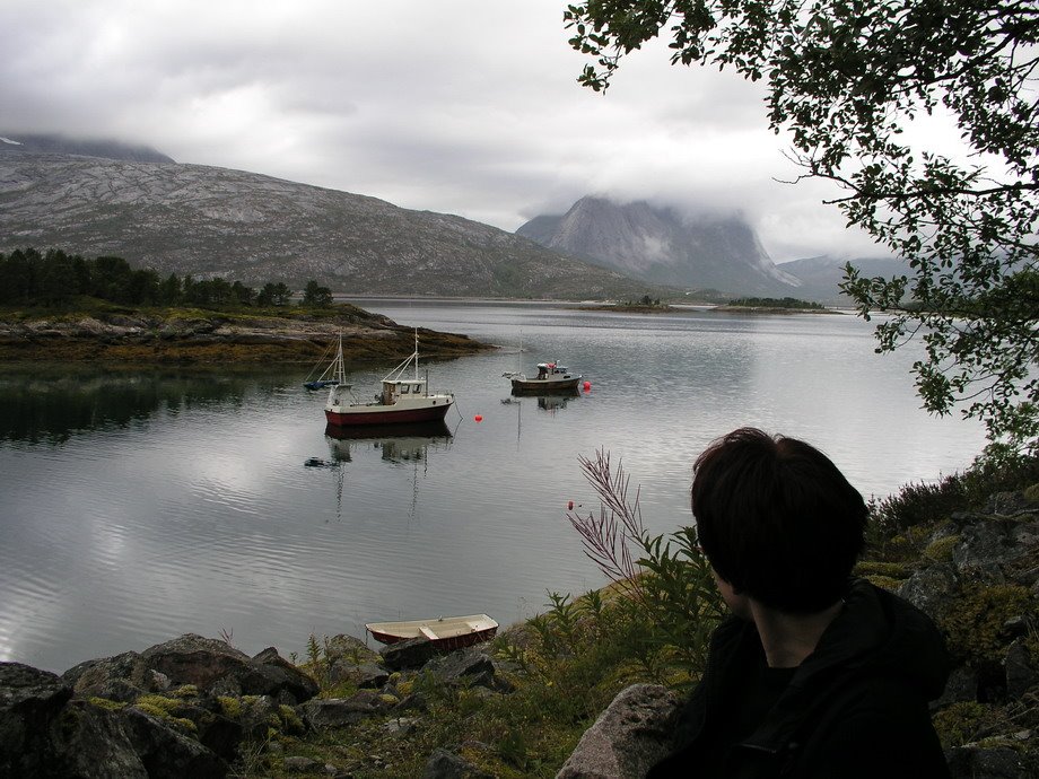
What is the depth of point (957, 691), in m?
4.988
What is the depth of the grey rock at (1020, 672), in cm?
470.7
